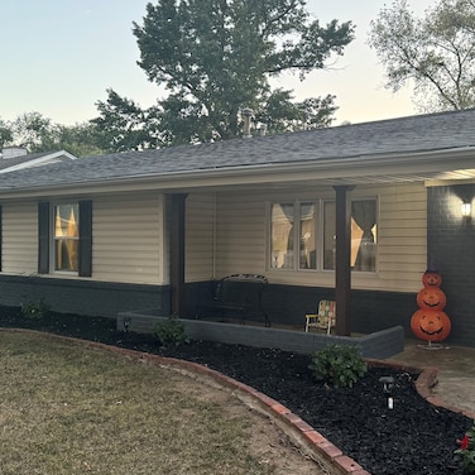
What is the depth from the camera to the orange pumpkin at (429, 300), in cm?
691.4
